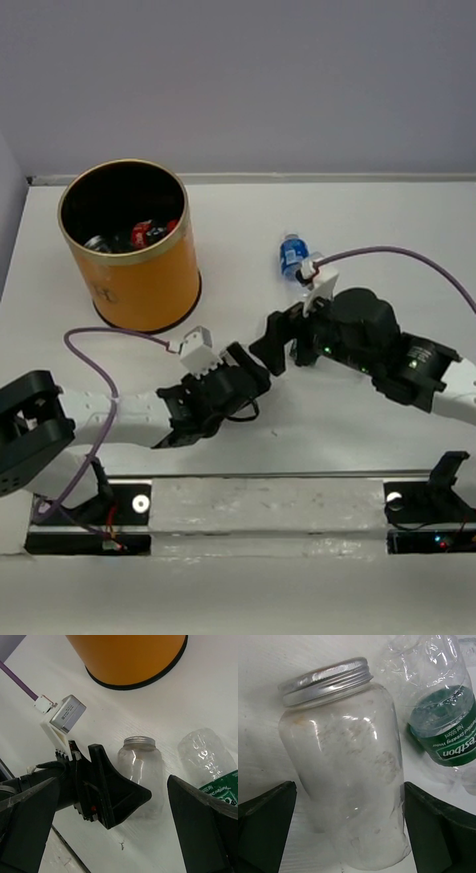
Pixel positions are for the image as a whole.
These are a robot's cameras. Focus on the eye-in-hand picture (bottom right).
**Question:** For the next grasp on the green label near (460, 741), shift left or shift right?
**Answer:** The lateral correction needed for the green label near (460, 741) is to the right.

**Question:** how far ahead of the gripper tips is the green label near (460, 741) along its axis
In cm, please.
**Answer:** In the gripper's forward direction, the gap from the tips to the green label near (460, 741) measures 5 centimetres.

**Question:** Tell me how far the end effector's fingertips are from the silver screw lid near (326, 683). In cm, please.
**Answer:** Distance from the claw tips to the silver screw lid near (326, 683) is estimated at 7 centimetres.

